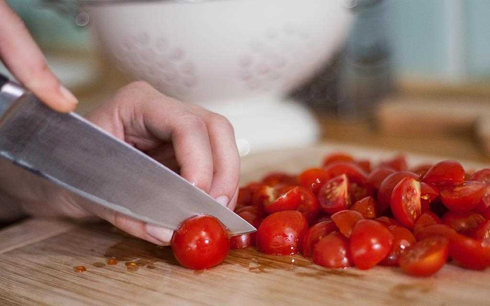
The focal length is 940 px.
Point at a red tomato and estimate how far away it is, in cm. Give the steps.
Position in the image: (200, 242)
Opposite edges: (172, 251), (227, 233)
Size in the image = √((227 - 172)² + (251 - 233)²) = 58 px
True size ≈ 2.7 cm
Distance = focal length × true size / size in the image = 940 × 2.7 / 58 = 43.8 cm
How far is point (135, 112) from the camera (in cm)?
49.4
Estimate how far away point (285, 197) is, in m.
0.477
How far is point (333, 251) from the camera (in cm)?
44.4
